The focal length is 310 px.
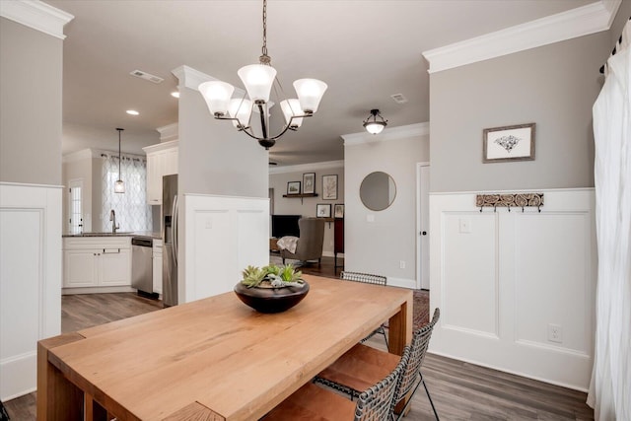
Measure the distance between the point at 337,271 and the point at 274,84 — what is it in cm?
419

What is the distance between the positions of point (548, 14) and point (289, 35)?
186 centimetres

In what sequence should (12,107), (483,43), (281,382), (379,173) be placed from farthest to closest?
1. (379,173)
2. (483,43)
3. (12,107)
4. (281,382)

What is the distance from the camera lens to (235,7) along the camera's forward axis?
212cm

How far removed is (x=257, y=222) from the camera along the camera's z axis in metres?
3.77

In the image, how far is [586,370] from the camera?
7.15 ft

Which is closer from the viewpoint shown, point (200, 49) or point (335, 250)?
point (200, 49)

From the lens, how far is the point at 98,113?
440 cm

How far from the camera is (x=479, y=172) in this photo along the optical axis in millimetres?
2584

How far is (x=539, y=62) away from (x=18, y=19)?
366 cm

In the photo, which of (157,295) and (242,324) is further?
(157,295)

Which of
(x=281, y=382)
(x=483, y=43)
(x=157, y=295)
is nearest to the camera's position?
(x=281, y=382)

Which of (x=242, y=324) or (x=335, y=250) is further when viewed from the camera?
(x=335, y=250)

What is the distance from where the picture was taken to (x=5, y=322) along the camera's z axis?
6.66 feet

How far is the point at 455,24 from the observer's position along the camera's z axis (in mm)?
2326

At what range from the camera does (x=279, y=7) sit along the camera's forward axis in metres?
2.10

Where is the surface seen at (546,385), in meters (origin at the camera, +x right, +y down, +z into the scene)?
(1.67, 1.26, 2.27)

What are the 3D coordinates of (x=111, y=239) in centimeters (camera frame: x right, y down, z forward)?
(-314, 44, 485)

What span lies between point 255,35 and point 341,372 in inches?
95.6

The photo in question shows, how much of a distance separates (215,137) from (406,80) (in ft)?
6.90

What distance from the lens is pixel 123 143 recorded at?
6.33 meters

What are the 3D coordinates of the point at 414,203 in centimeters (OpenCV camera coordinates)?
(161, -11, 509)

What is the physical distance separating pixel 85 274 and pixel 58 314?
2907 mm
